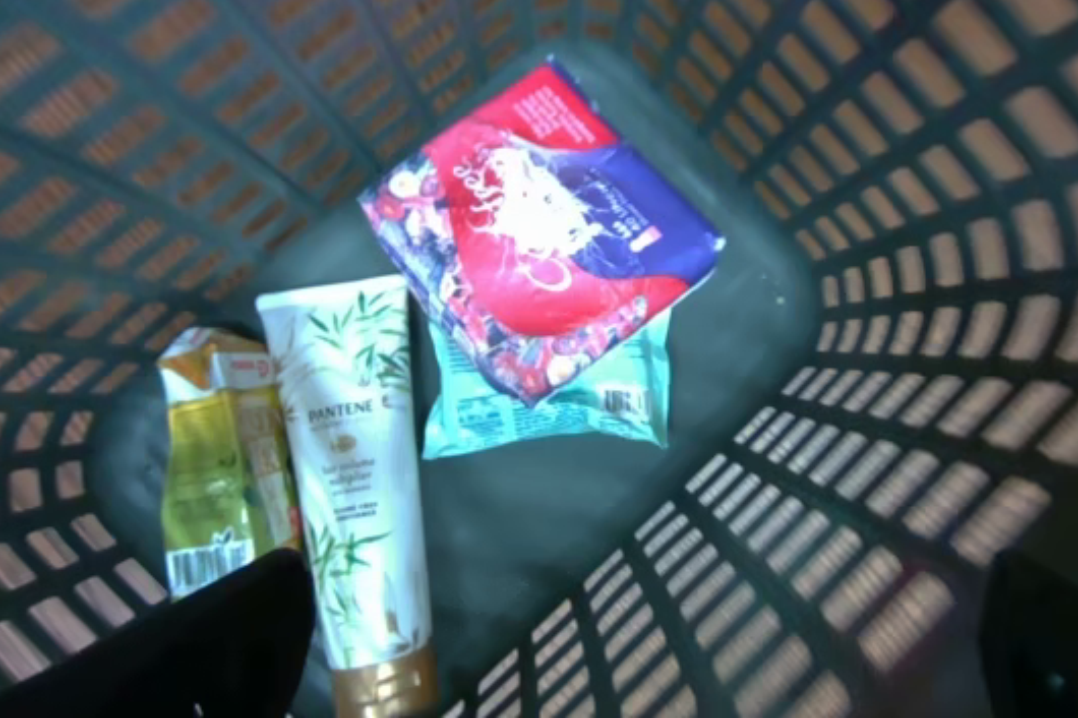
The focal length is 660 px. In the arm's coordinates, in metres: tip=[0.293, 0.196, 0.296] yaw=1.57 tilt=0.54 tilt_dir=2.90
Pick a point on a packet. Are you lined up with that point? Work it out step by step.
Packet: at (232, 521)
Where the gripper would land: (561, 446)
Gap right in the picture ≈ -0.146 m
Gap up in the picture ≈ -0.030 m
Picture right, in the arm's axes = (cos(yaw), sin(yaw)) = (cos(1.57), sin(1.57)) = (0.001, 1.000)
Picture up, in the arm's axes = (-sin(yaw), cos(yaw)) = (-1.000, 0.001)
Move = gap right × picture right + gap up × picture up = -0.146 × (0.001, 1.000) + (-0.030) × (-1.000, 0.001) = (0.030, -0.146) m
New position = tip + move = (0.293, 0.196) + (0.030, -0.146) = (0.323, 0.050) m
Length of the move = √(0.030² + (-0.146)²) = 0.149 m
Lined up (within 0.02 m)? 0.149 ≥ 0.02, so no
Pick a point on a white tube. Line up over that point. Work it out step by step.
White tube: at (336, 324)
Where the gripper would land: (561, 446)
Gap right in the picture ≈ -0.115 m
Gap up in the picture ≈ 0.062 m
Picture right, in the arm's axes = (cos(yaw), sin(yaw)) = (cos(1.57), sin(1.57)) = (0.001, 1.000)
Picture up, in the arm's axes = (-sin(yaw), cos(yaw)) = (-1.000, 0.001)
Move = gap right × picture right + gap up × picture up = -0.115 × (0.001, 1.000) + 0.062 × (-1.000, 0.001) = (-0.062, -0.115) m
New position = tip + move = (0.293, 0.196) + (-0.062, -0.115) = (0.231, 0.081) m
Length of the move = √((-0.062)² + (-0.115)²) = 0.131 m
Lined up before the move (within 0.02 m)? 0.131 ≥ 0.02, so no
